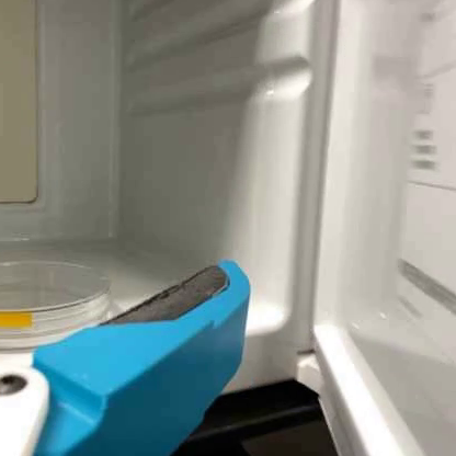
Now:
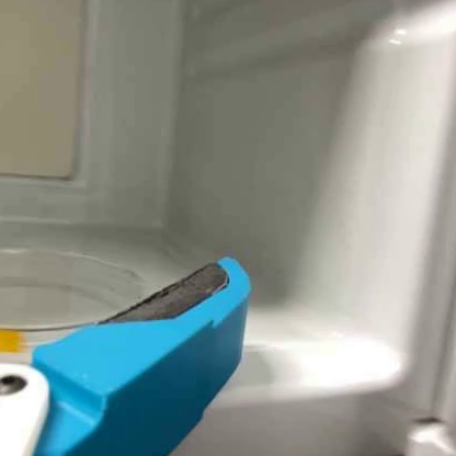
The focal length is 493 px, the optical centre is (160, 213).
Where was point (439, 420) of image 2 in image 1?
[314, 350]
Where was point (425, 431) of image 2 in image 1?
[306, 359]
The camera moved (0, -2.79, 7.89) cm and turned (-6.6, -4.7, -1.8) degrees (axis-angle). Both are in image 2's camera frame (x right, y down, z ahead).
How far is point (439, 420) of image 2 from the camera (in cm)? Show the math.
In image 1: (314, 350)
Lens distortion: small
With the camera's turn undone = (314, 350) rotated by (6.6, 4.7, 1.8) degrees = (351, 299)
Shift in y = 299 - 420 = -121 px
Pixels from centre = 299 - 213 = 86 px
Depth = (focal length * move down - pixels from centre * move ahead) / shift = (493 * (-2.79) - 86 * 7.89) / (-121) = (-1375.47 - 678.54) / (-121) = -2054.01 / (-121) = 17.0 cm
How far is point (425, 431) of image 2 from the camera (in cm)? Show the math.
In image 1: (306, 359)
Lens distortion: small
With the camera's turn undone = (306, 359) rotated by (6.6, 4.7, 1.8) degrees = (343, 307)
Shift in y = 307 - 431 = -124 px
Pixels from centre = 307 - 213 = 94 px
Depth = (focal length * move down - pixels from centre * move ahead) / shift = (493 * (-2.79) - 94 * 7.89) / (-124) = (-1375.47 - 741.66) / (-124) = -2117.13 / (-124) = 17.1 cm
